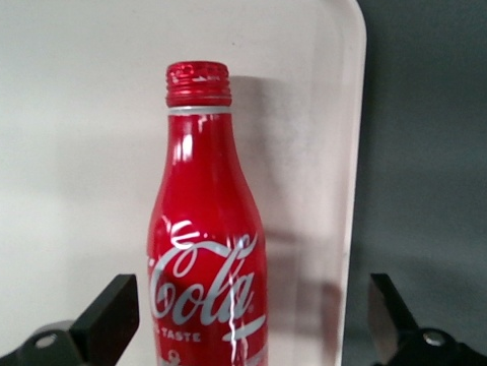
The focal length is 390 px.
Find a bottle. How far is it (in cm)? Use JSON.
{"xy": [206, 268], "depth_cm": 15.0}
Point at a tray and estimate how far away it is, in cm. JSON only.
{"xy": [60, 49], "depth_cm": 21.5}
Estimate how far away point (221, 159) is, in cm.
16.0
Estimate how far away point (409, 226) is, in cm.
19.6
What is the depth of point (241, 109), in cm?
20.4
